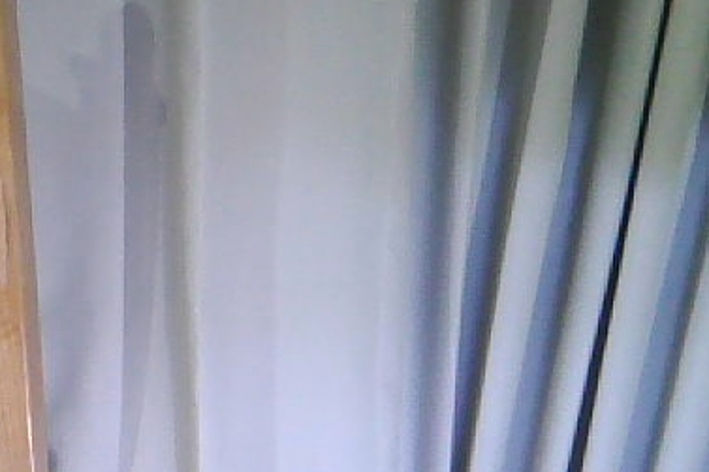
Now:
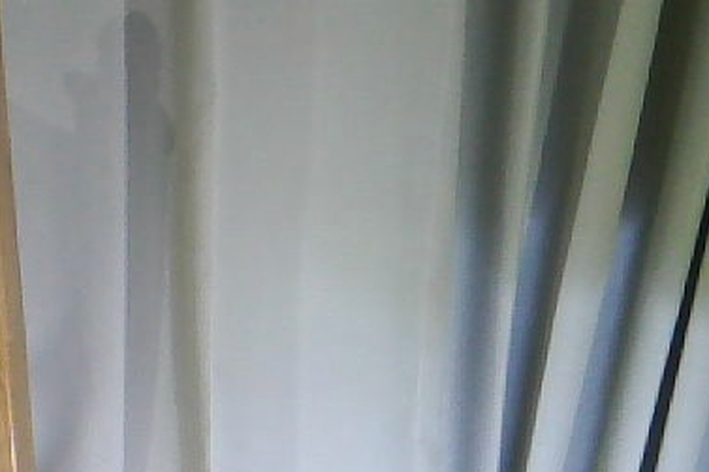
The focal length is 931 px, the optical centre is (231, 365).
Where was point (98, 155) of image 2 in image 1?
[100, 128]
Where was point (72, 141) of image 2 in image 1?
[77, 117]
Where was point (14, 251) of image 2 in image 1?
[28, 209]
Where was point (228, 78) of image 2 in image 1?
[214, 60]
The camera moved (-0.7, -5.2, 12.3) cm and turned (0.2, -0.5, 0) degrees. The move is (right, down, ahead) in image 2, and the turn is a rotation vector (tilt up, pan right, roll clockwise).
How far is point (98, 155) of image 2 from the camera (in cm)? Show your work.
In image 1: (100, 128)
Lens distortion: small
Without the rotation = (100, 128) rotated by (-0.2, 0.5, 0) degrees = (108, 132)
Disparity in y = 132 - 155 = -23 px
Pixels from centre = 132 - 365 = -233 px
Depth = (focal length * move down - pixels from centre * move ahead) / disparity = (931 * (-5.2) - (-233) * 12.3) / (-23) = (-4841.2 - (-2865.9)) / (-23) = -1975.3 / (-23) = 85.9 cm
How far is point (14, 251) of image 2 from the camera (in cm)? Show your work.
In image 1: (28, 209)
Lens distortion: small
Without the rotation = (28, 209) rotated by (-0.2, 0.5, 0) degrees = (37, 213)
Disparity in y = 213 - 251 = -38 px
Pixels from centre = 213 - 365 = -152 px
Depth = (focal length * move down - pixels from centre * move ahead) / disparity = (931 * (-5.2) - (-152) * 12.3) / (-38) = (-4841.2 - (-1869.6)) / (-38) = -2971.6 / (-38) = 78.2 cm
